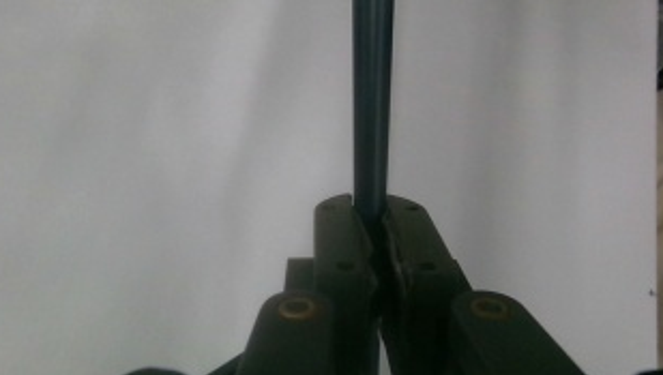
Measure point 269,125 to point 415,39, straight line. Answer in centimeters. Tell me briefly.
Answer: The distance from point 269,125 to point 415,39 is 7.8 cm.
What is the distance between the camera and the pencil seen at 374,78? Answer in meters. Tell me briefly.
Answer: The depth of the pencil seen at 374,78 is 0.079 m.
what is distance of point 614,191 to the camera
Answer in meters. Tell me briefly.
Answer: Seen from the camera, point 614,191 lies at a depth of 0.196 m.
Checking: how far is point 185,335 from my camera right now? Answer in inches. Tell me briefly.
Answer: Relative to the camera, point 185,335 sits at a depth of 5.8 in.
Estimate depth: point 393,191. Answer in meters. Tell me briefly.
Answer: Point 393,191 sits 0.179 m from the camera.
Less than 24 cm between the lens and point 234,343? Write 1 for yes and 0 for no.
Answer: 1
